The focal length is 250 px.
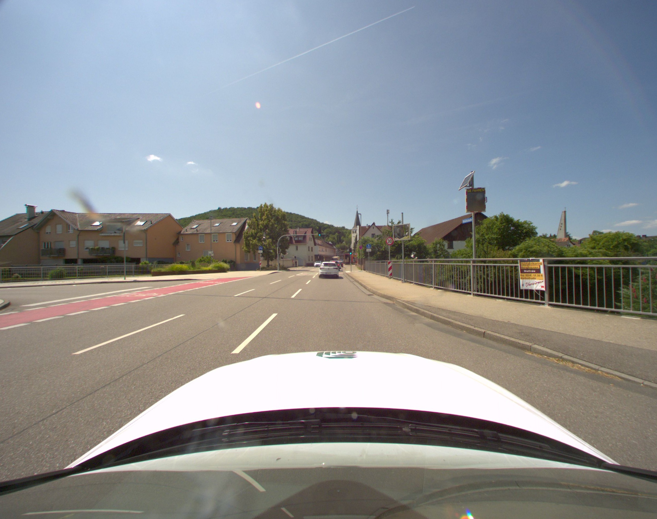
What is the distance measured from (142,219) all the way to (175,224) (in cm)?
475

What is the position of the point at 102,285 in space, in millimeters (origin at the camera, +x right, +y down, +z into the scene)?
(-15692, 1832, 16684)

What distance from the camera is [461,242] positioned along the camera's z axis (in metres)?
43.4

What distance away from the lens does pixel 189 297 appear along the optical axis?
1045cm

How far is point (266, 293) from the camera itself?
11.2 m

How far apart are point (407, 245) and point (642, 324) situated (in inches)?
1153

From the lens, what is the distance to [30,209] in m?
43.3

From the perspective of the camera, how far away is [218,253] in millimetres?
42941

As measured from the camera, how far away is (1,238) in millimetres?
40021

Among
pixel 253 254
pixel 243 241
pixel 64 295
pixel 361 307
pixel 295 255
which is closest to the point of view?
pixel 361 307

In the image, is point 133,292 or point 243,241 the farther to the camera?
point 243,241

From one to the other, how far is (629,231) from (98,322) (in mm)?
56554

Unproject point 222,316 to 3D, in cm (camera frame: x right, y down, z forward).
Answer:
(-305, 158, 677)

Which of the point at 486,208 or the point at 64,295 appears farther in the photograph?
the point at 64,295

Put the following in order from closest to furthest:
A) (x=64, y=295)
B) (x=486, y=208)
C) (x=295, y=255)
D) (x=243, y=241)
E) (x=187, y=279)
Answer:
1. (x=486, y=208)
2. (x=64, y=295)
3. (x=187, y=279)
4. (x=243, y=241)
5. (x=295, y=255)

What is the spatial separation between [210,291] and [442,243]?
32.7 metres

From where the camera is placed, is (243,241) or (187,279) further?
(243,241)

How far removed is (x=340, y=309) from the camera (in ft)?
24.6

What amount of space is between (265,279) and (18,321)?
14208 mm

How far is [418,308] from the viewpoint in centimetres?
682

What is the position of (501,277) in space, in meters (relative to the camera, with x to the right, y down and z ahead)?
(5.35, 0.62, 7.81)

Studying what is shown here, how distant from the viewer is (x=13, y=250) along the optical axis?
38082mm

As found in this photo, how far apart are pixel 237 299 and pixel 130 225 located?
4235cm
